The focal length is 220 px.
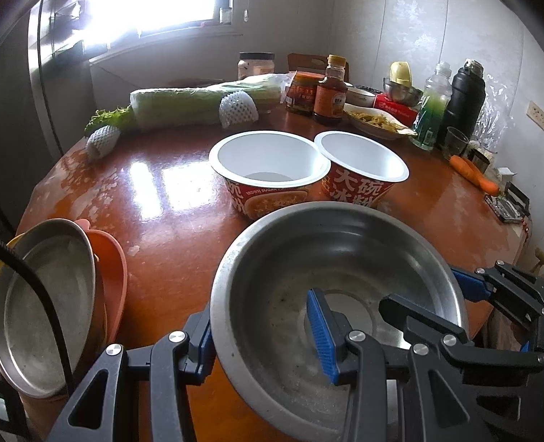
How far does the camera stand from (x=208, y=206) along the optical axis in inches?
8.54

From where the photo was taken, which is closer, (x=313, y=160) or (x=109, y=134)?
(x=313, y=160)

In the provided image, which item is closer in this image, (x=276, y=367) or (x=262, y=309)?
(x=276, y=367)

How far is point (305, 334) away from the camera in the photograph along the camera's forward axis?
123 millimetres

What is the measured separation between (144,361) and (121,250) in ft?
0.338

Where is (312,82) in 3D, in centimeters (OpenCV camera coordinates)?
(8.6, -29.3, 39.6)

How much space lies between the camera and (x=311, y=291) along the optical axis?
11.4 centimetres

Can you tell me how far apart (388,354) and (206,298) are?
0.125 metres

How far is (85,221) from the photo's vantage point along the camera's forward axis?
154 mm

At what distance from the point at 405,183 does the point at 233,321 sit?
0.312 metres

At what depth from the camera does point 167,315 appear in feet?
0.441

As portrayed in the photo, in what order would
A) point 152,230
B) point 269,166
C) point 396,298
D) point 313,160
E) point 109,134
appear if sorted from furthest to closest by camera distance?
point 109,134 > point 269,166 > point 313,160 > point 152,230 > point 396,298

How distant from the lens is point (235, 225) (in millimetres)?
200

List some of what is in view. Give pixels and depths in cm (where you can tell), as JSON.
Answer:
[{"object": "red-labelled jar", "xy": [302, 93], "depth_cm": 41.7}, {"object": "orange dish", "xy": [111, 269], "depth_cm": 13.7}, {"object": "black flask", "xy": [464, 98]}, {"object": "brown sauce bottle", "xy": [331, 91], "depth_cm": 36.2}, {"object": "steel plate", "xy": [73, 285]}, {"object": "green-liquid bottle", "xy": [432, 107], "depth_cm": 34.7}]

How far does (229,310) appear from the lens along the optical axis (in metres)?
0.089

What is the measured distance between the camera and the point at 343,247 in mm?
153

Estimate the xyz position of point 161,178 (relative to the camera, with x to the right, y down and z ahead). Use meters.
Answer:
(-0.137, -0.055, 0.249)

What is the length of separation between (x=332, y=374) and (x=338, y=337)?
1.6cm
